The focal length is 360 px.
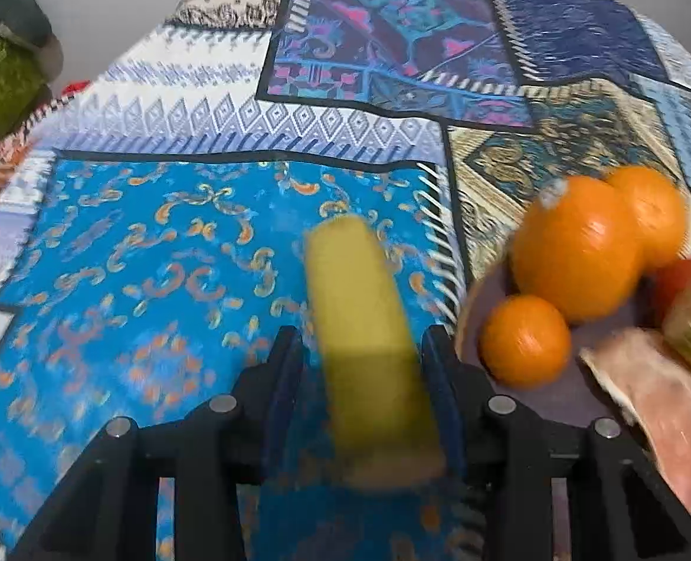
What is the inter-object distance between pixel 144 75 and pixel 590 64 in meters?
0.36

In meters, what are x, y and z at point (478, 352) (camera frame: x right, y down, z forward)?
(0.052, 0.029, 0.135)

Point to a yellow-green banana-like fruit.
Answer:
[363,324]

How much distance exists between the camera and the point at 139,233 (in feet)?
0.51

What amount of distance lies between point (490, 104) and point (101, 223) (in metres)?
0.27

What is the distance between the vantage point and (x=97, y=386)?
0.11m

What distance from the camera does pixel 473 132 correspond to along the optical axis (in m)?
0.22

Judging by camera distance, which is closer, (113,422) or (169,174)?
(113,422)

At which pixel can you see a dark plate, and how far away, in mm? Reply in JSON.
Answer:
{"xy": [473, 299], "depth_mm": 147}

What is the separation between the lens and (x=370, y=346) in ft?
0.35

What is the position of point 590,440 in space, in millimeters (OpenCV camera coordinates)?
(52, 37, 60)

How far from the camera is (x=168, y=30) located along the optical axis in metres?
0.20

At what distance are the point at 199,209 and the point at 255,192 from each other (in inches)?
1.21

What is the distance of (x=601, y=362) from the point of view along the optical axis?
0.13 meters

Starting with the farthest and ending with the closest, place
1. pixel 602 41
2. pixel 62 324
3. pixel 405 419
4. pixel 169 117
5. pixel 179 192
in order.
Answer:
pixel 602 41 → pixel 169 117 → pixel 179 192 → pixel 62 324 → pixel 405 419

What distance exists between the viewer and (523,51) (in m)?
0.25

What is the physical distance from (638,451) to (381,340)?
78 mm

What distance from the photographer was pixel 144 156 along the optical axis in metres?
0.19

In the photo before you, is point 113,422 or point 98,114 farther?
point 98,114
